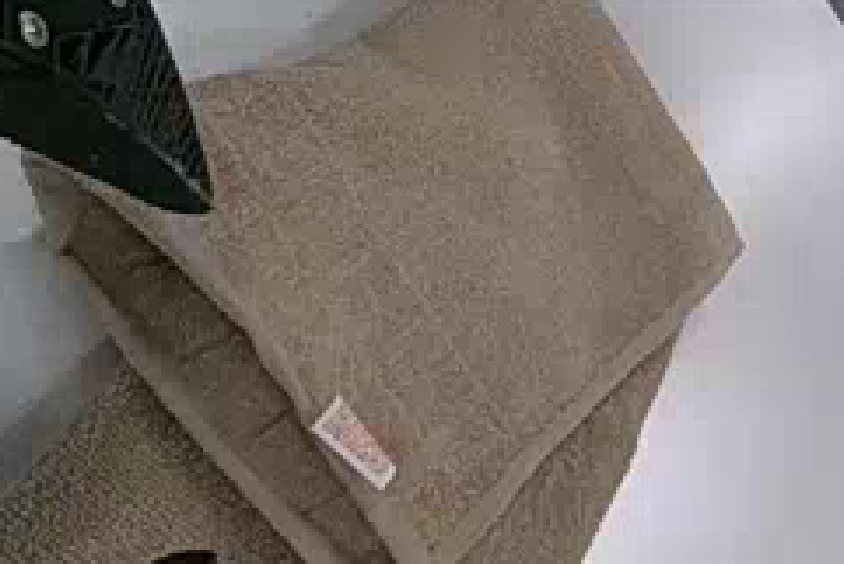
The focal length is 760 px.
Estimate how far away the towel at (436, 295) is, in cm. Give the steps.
Actual size ≈ 15.4 cm
Edge pixels: (290, 68), (542, 459)
Size in the image = sqrt((542 - 290)^2 + (459 - 68)^2) = 465 px
Distance = focal length * actual size / size in the image = 760 * 15.4 / 465 = 25.2 cm
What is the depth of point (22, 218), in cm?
20.0
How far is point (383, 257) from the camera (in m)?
0.250
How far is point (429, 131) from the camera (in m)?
0.265
